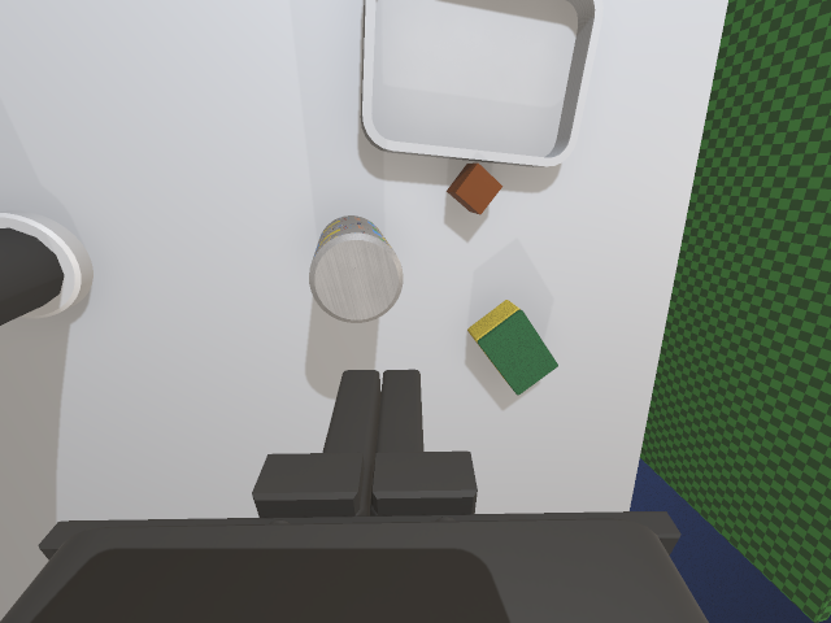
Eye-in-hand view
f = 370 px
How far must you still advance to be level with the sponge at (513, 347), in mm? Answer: That'd be 228mm.
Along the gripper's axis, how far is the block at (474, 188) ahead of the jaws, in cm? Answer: 24.8cm from the fingertips.
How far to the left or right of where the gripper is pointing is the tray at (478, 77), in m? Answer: 0.074m right, approximately.
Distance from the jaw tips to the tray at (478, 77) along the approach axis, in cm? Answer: 29.1cm in the pointing direction.
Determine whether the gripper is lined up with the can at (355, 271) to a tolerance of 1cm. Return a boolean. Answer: false
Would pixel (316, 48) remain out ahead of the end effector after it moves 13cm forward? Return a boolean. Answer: true
